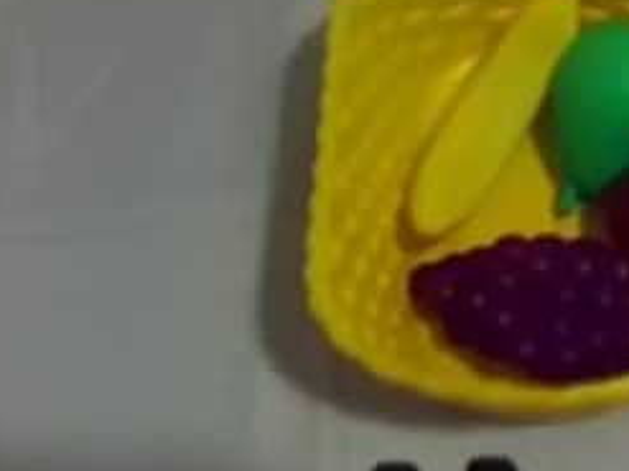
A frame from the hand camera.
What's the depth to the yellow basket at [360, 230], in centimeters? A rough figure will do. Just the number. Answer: 44
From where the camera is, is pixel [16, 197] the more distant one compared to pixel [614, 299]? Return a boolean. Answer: True
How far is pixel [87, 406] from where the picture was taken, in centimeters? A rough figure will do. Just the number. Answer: 51
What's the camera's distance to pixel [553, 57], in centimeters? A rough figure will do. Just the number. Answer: 48
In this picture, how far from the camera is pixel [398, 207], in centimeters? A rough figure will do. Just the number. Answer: 48
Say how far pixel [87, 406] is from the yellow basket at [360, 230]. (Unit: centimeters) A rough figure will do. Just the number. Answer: 18
